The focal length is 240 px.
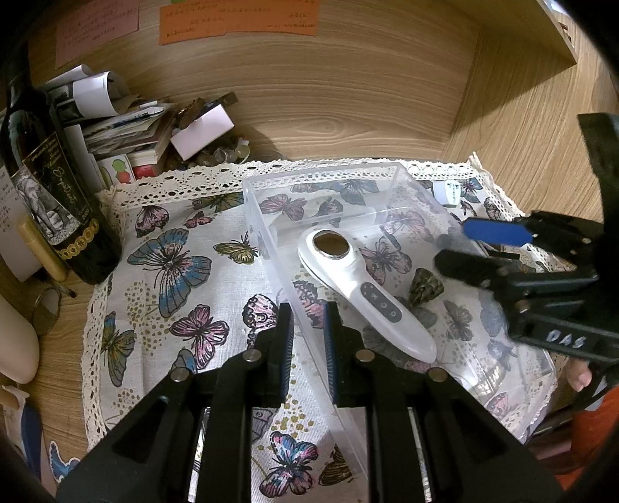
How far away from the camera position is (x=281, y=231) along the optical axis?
0.244m

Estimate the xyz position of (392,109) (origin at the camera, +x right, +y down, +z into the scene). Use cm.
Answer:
(14.5, -24.5, 34.0)

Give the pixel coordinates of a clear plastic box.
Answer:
(321,170)

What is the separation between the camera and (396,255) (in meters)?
0.242

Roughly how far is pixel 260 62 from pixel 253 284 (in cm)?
28.0

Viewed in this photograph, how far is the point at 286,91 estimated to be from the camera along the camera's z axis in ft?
0.917

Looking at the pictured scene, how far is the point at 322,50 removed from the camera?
0.239 meters

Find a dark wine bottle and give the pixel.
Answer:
(50, 186)

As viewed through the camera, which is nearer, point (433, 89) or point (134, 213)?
point (134, 213)

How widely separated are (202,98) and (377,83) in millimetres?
262

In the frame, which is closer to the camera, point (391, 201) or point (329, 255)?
point (329, 255)

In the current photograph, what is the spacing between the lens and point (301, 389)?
148 millimetres

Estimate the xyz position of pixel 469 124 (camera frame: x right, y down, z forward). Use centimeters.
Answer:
(31.9, -25.2, 34.1)

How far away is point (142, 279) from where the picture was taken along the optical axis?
18.3cm

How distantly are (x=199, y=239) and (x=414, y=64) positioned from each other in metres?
0.413

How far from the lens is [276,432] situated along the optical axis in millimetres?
125

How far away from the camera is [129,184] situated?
19.9 centimetres

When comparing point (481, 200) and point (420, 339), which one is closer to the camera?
point (420, 339)

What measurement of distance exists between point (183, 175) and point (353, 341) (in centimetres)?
24.0

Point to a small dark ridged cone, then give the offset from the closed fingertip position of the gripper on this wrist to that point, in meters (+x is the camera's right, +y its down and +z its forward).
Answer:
(426,286), offset (0.114, -0.001, 0.078)
